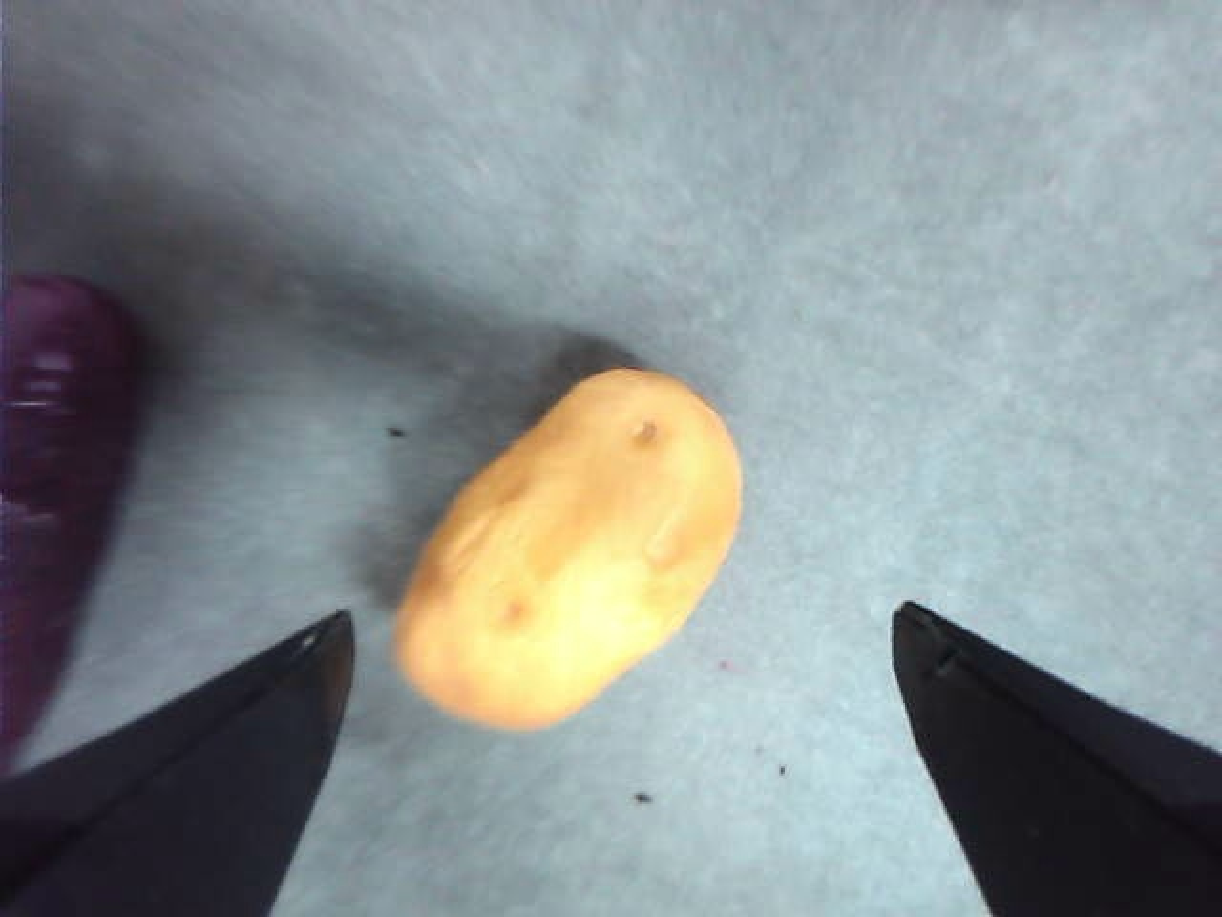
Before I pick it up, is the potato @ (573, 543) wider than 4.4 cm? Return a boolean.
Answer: true
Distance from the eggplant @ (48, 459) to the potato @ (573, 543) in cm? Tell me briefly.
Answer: Just about 12.7 cm.
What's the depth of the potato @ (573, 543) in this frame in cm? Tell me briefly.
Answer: Its depth is about 18.8 cm.
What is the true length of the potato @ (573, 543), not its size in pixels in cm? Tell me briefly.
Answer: Somewhere around 9.5 cm.
